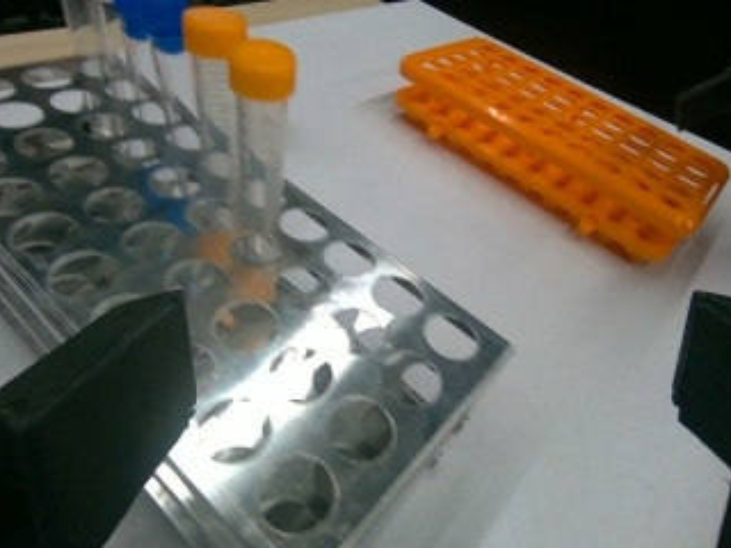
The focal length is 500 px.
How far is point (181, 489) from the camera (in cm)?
11.7
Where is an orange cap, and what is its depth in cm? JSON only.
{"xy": [215, 26], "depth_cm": 15.4}
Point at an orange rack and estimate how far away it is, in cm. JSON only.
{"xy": [592, 160], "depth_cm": 33.0}
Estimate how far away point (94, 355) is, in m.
0.064
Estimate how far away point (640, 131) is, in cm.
38.3
